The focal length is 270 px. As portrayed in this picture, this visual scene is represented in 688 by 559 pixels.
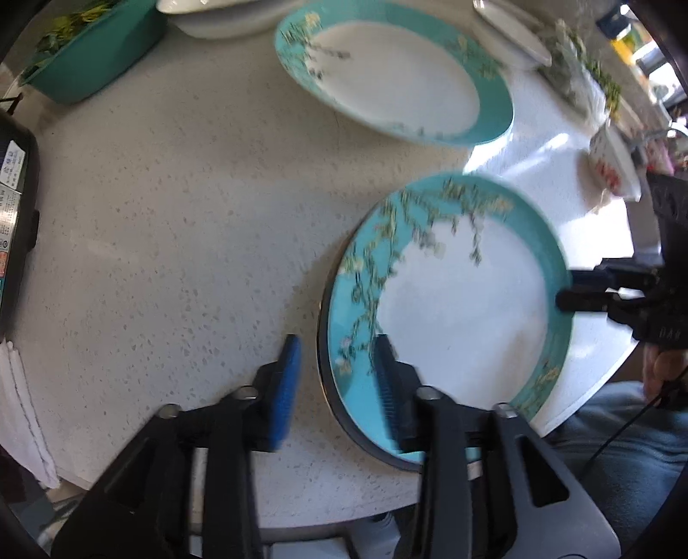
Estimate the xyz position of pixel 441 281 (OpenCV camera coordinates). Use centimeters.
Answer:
(6.8, 0.4, 16.5)

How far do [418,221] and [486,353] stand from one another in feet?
0.37

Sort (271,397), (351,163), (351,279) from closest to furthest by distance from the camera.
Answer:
(271,397)
(351,279)
(351,163)

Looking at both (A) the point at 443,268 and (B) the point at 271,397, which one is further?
(A) the point at 443,268

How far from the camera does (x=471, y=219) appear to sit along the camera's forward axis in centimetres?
17.3

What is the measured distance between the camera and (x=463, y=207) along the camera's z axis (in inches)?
6.70

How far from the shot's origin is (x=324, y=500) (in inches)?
5.97

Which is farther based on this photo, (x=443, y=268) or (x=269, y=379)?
(x=443, y=268)

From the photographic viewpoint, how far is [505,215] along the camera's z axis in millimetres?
176

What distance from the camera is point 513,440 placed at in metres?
0.05

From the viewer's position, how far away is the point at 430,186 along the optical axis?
6.40 inches

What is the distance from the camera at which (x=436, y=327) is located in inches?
6.32

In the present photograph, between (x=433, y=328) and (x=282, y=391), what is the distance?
0.373 feet

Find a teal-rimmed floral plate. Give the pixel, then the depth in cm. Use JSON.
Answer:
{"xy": [464, 300], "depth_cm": 16.8}

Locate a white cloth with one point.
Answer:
[25,409]

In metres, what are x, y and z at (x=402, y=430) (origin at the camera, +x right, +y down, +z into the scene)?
(0.019, 0.045, 0.066)

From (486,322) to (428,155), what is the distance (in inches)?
5.54

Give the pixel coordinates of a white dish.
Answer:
(512,29)

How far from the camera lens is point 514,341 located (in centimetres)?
17.7

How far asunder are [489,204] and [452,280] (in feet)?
0.23
